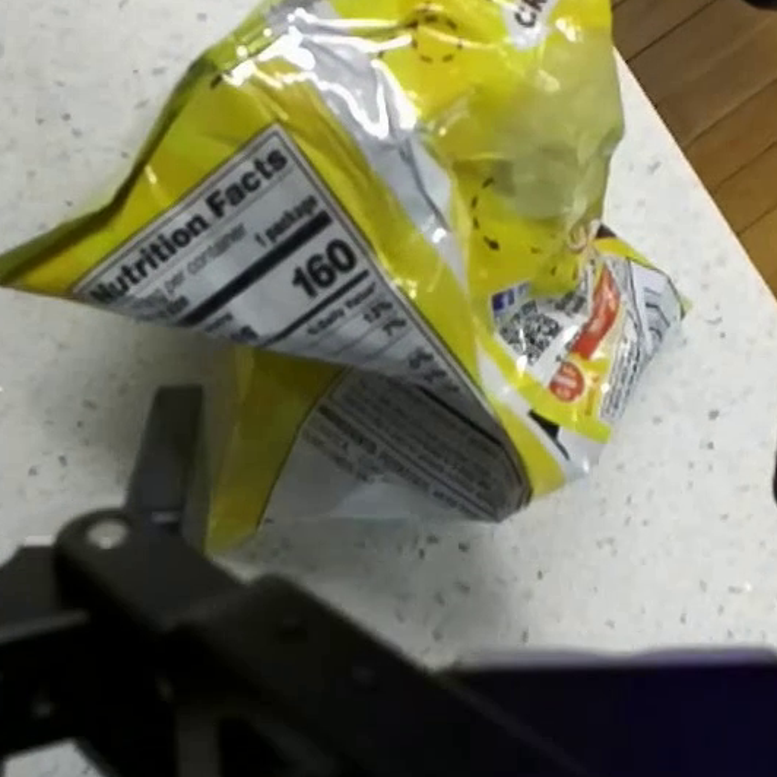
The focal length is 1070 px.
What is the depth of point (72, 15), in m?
0.246
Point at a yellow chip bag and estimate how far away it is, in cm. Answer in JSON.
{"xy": [370, 197], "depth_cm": 17.2}
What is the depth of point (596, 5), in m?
0.185
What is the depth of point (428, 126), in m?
0.173
